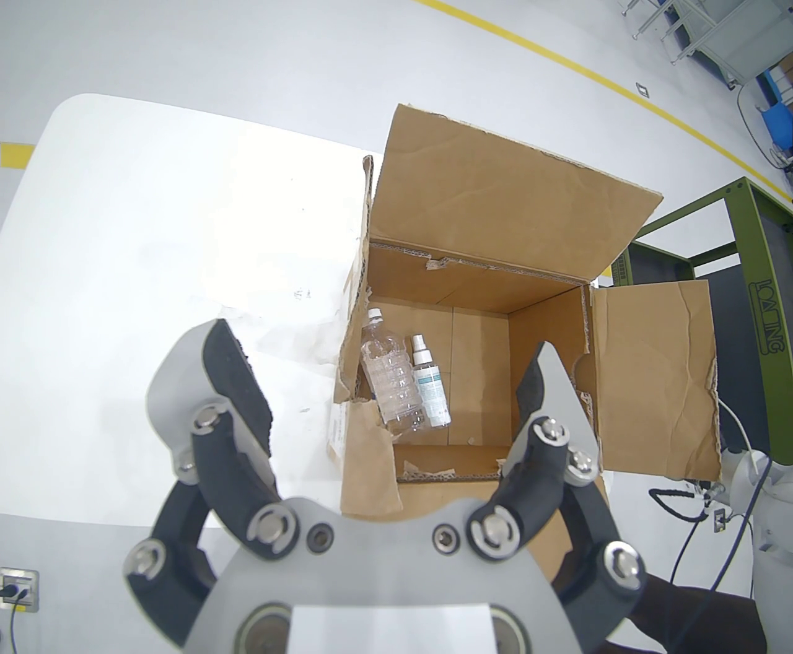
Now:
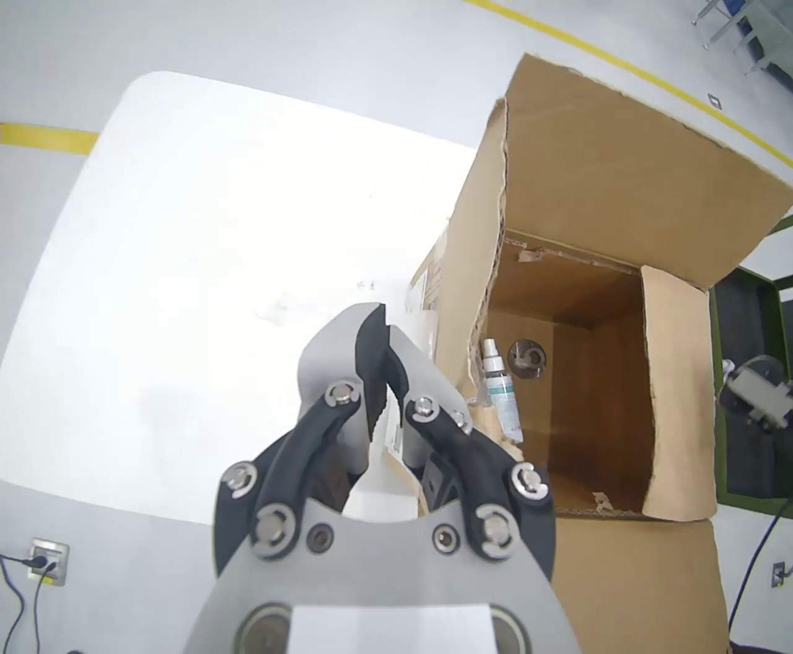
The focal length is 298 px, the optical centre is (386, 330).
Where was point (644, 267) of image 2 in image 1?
[532, 268]
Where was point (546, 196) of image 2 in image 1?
[438, 216]
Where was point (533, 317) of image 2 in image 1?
[458, 312]
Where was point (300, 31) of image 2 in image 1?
[236, 30]
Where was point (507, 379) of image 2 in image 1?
[434, 369]
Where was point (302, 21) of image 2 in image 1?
[238, 21]
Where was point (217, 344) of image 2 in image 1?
[164, 360]
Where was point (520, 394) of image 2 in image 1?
[449, 381]
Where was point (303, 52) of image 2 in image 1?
[240, 52]
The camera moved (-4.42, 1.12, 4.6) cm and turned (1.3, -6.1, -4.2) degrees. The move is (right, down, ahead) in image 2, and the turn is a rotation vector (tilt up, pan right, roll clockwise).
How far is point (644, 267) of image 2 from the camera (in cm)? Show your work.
In image 1: (532, 268)
Lens distortion: too large to triangulate
Depth by eye ≈ 28.8 cm
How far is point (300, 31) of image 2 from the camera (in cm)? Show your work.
In image 1: (236, 30)
Lens distortion: too large to triangulate
Depth by eye ≈ 121.9 cm
